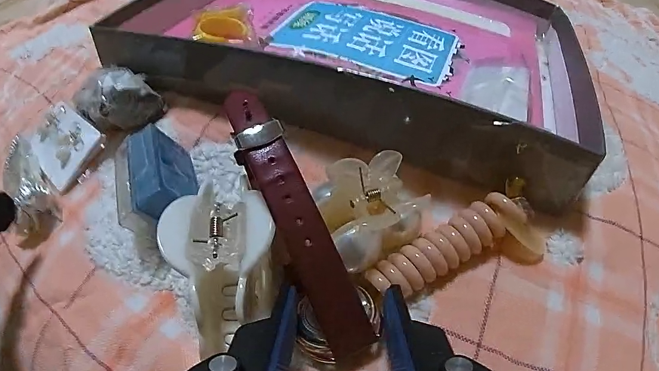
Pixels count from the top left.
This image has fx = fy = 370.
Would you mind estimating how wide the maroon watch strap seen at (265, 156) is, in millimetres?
~14 millimetres

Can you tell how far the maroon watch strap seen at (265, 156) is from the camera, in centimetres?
~11.4 centimetres

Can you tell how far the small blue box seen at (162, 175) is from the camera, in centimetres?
~12.8 centimetres

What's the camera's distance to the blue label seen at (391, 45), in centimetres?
~22.9 centimetres

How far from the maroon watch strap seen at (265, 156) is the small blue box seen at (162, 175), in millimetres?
~46 millimetres

